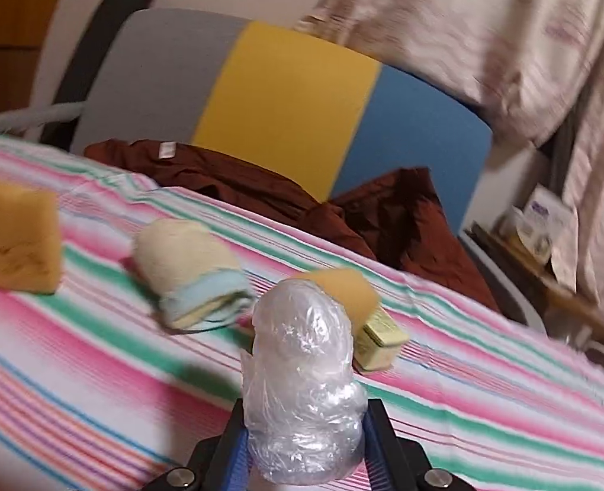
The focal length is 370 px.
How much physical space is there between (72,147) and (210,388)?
3.322ft

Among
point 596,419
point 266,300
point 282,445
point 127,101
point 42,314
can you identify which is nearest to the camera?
point 282,445

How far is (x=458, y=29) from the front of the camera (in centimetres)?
87.5

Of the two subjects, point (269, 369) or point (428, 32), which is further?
point (428, 32)

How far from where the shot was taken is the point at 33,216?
154mm

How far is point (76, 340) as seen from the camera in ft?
0.499

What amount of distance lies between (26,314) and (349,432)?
171 millimetres

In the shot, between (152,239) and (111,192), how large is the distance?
162 millimetres

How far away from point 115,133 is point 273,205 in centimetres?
49.6

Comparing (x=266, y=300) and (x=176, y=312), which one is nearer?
(x=266, y=300)

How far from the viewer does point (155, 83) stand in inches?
33.92

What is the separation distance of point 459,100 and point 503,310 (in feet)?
2.120

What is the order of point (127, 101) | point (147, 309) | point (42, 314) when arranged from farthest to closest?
point (127, 101) → point (147, 309) → point (42, 314)

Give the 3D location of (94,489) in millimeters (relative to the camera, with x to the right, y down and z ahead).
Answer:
(-76, 82, 92)

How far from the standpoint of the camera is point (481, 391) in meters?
0.254

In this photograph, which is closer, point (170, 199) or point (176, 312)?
point (176, 312)

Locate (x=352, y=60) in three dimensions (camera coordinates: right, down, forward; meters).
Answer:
(0.131, -0.511, 0.894)

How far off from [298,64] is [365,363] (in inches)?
33.77

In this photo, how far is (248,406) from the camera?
3.94 inches

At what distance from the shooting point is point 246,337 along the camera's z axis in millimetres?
211

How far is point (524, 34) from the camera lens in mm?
791

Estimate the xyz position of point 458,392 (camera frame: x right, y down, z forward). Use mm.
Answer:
(120, 108, 242)

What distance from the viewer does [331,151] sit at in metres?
0.898
